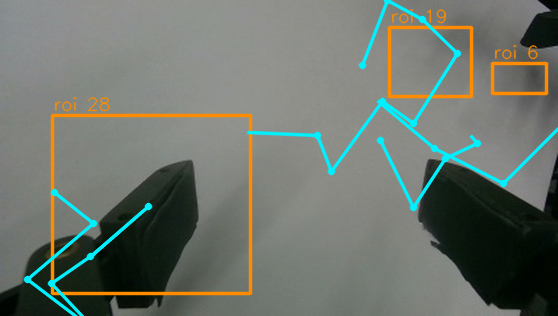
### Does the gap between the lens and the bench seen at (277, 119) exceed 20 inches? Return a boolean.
false

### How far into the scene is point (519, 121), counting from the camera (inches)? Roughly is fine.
10

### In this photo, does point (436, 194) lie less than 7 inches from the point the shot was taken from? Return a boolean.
true

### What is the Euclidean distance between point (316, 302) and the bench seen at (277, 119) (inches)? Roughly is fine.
4

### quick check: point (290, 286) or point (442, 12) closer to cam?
point (290, 286)

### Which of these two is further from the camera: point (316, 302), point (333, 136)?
point (333, 136)

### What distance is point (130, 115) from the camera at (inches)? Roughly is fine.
6

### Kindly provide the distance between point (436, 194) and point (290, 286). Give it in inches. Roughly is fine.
3

